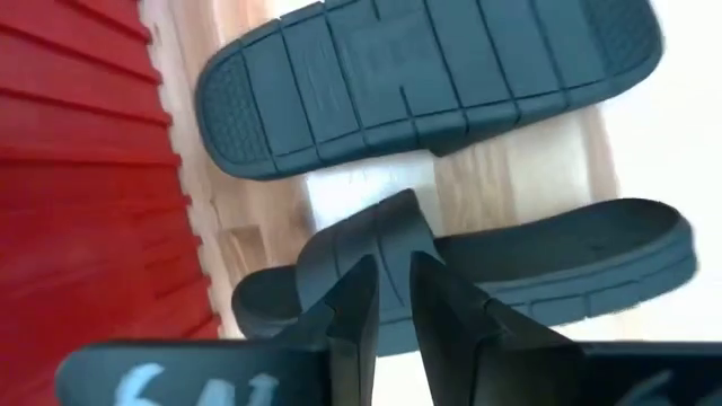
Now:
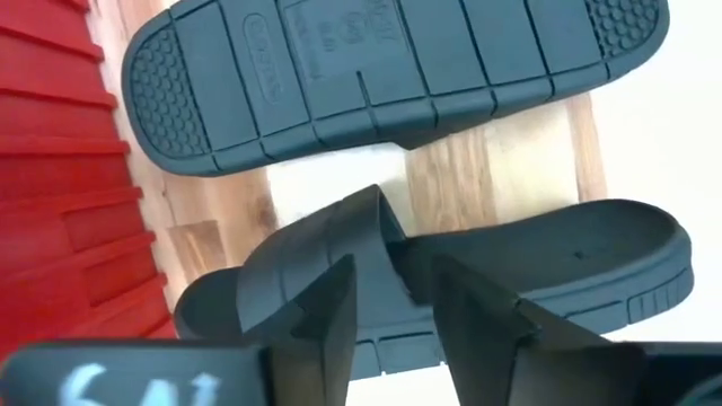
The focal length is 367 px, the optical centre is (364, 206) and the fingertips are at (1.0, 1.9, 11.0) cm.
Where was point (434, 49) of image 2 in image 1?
[465, 68]
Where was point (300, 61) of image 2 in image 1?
[351, 79]
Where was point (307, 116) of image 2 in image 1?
[357, 126]
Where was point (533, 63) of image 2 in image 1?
[549, 79]
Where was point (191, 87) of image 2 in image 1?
[255, 102]
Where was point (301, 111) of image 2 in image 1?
[352, 121]
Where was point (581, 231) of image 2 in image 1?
[592, 227]
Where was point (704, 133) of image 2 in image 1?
[703, 139]
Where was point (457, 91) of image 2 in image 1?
[485, 104]
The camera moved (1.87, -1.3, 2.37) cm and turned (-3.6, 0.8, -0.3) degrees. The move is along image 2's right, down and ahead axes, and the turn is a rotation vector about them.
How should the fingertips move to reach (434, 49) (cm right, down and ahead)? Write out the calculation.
Same point in image 1: (465, 68)
Lens distortion: small
With the camera's turn undone = (465, 68) rotated by (3.6, -0.8, 0.3) degrees = (463, 42)
Disparity in x = 463 − 434 = 29 px
Pixels from centre = 463 − 364 = 99 px
Depth = (focal length × move right − pixels from centre × move ahead) / disparity = (367 × 1.87 − 99 × 2.37) / 29 = (686.29 − 234.63) / 29 = 451.66 / 29 = 15.6 cm
Right of the camera = (x − centre x) × depth / focal length = (434 − 364) × 15.6 / 367 = 3.0 cm
Down from the camera = (y − centre y) × depth / focal length = (49 − 206) × 15.6 / 367 = -6.7 cm
Offset = (right, down, depth) − fingertips = (3.0, -6.7, 15.6) − (1.0, 1.9, 11.0) = (2.0, -8.6, 4.6) cm
Between the fingers? no
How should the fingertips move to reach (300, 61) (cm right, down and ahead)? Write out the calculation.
Same point in image 1: (351, 79)
Lens distortion: small
With the camera's turn undone = (351, 79) rotated by (3.6, -0.8, 0.3) degrees = (346, 52)
Disparity in x = 346 − 300 = 46 px
Pixels from centre = 346 − 364 = -18 px
Depth = (focal length × move right − pixels from centre × move ahead) / disparity = (367 × 1.87 − (-18) × 2.37) / 46 = (686.29 − (-42.66)) / 46 = 728.95 / 46 = 15.8 cm
Right of the camera = (x − centre x) × depth / focal length = (300 − 364) × 15.8 / 367 = -2.8 cm
Down from the camera = (y − centre y) × depth / focal length = (61 − 206) × 15.8 / 367 = -6.2 cm
Offset = (right, down, depth) − fingertips = (-2.8, -6.2, 15.8) − (1.0, 1.9, 11.0) = (-3.8, -8.1, 4.8) cm
Between the fingers? no
